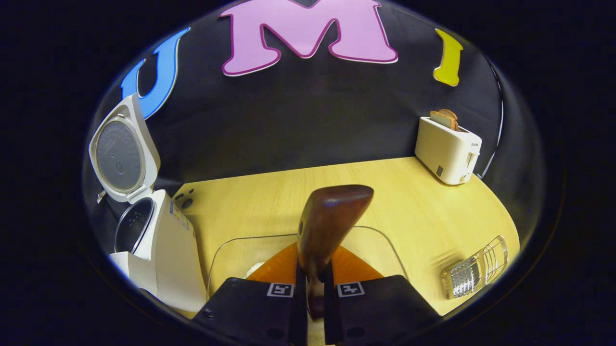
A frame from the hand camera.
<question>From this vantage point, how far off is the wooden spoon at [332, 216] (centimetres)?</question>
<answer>About 6.5 cm.</answer>
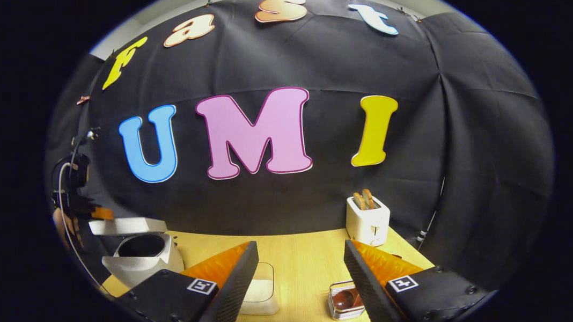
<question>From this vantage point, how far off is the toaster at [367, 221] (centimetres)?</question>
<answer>About 47.7 cm.</answer>
